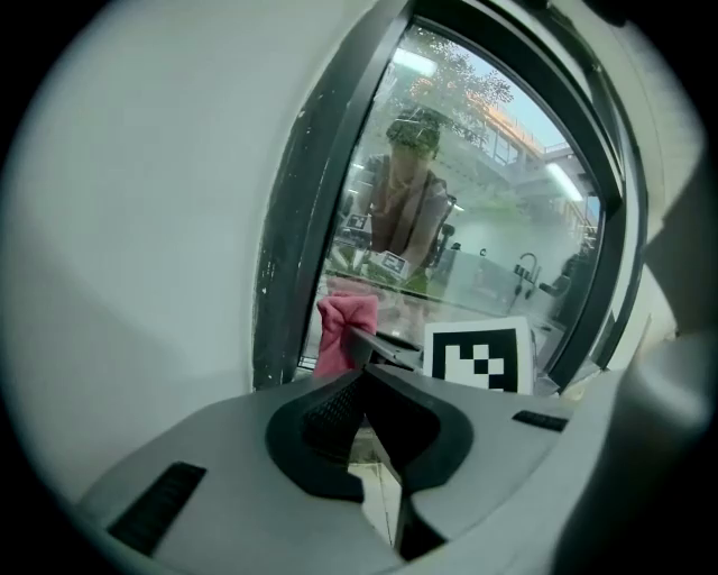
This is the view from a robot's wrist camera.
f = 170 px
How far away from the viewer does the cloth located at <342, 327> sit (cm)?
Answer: 19.6
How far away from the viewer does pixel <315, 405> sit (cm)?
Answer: 6.1
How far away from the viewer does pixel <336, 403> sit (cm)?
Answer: 7.2
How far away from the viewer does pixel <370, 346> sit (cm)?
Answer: 15.4
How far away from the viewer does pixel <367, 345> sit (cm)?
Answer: 15.9
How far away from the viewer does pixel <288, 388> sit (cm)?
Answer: 7.4
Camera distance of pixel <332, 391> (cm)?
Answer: 7.5
